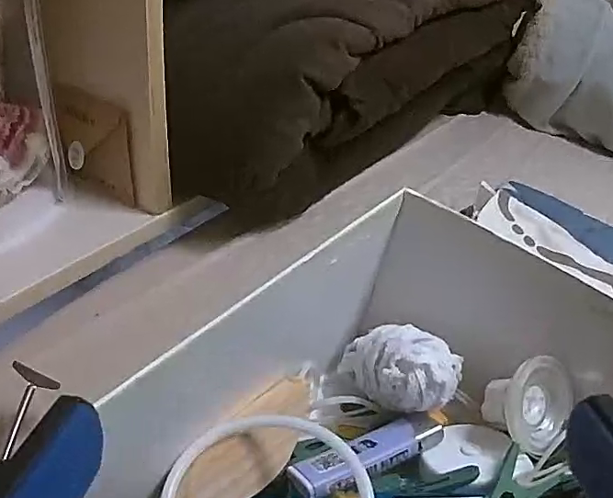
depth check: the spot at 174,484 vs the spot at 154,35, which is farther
spot at 154,35

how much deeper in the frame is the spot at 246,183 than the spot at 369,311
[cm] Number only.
11.3

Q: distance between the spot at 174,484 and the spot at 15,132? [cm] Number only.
33.8

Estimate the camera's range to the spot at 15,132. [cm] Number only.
41.4

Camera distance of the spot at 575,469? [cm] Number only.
9.9

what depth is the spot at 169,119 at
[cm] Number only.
43.4

